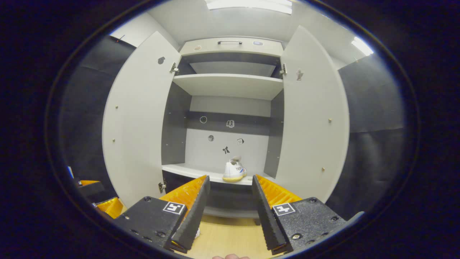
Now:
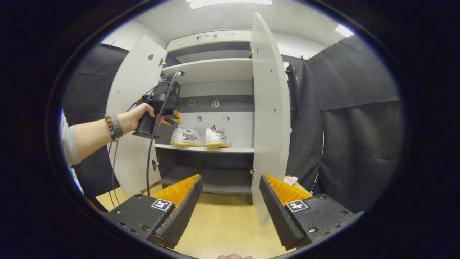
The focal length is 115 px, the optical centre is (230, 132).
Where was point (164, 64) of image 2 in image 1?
[176, 71]
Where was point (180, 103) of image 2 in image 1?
[190, 117]
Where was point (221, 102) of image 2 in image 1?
[236, 122]
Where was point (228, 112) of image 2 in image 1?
[243, 134]
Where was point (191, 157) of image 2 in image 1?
hidden
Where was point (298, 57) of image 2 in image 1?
hidden
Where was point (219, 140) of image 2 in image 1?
[239, 174]
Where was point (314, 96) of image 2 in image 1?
hidden
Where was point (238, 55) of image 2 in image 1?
[261, 70]
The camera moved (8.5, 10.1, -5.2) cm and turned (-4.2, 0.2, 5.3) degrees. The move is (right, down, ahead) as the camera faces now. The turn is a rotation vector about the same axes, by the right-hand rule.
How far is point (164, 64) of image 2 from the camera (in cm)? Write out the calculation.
In image 1: (176, 71)
Lens distortion: too large to triangulate
Depth ≈ 45.0 cm
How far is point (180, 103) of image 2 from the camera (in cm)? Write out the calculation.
In image 1: (190, 117)
Lens distortion: too large to triangulate
Depth ≈ 72.6 cm
